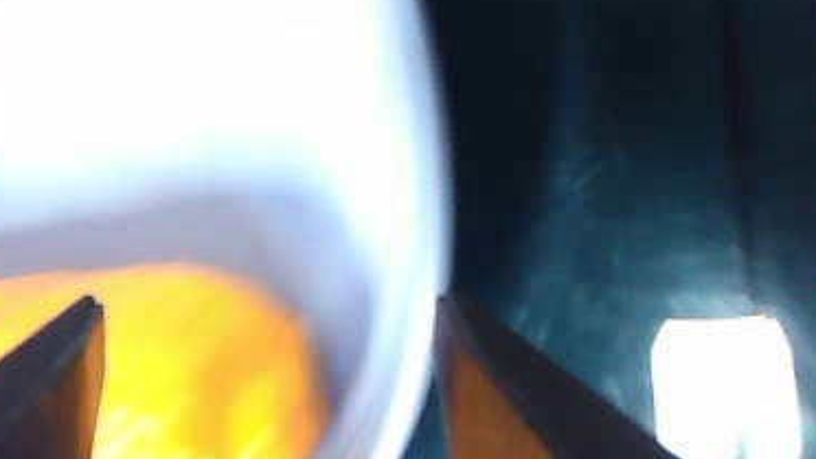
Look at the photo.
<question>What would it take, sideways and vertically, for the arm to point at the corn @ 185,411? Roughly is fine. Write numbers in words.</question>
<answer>Left: one centimetre, down: three centimetres.</answer>
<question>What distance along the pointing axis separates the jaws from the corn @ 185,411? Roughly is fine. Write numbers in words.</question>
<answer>Two centimetres.</answer>
